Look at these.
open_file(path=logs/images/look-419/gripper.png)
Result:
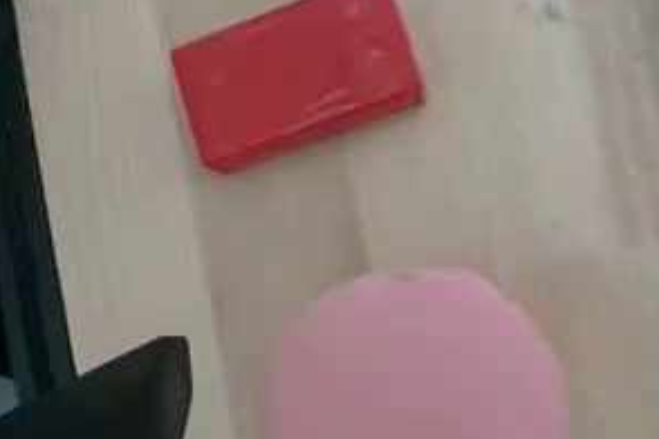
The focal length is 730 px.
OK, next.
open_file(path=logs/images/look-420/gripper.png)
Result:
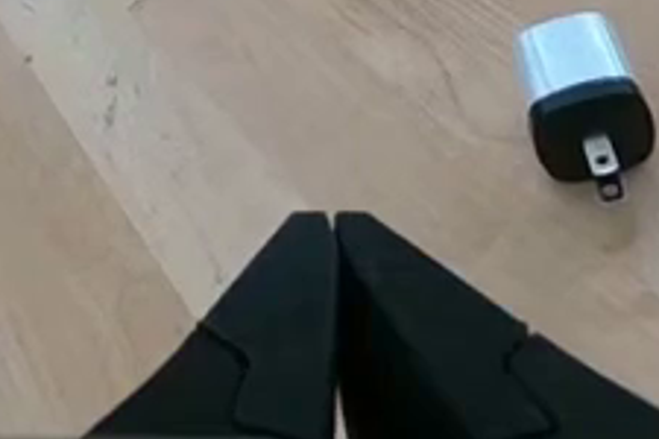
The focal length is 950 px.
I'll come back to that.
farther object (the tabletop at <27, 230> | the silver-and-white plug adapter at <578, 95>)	tabletop
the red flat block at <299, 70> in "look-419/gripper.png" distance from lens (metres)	0.189
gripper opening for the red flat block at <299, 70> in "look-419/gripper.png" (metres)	0.036
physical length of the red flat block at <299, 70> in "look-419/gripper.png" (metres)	0.061
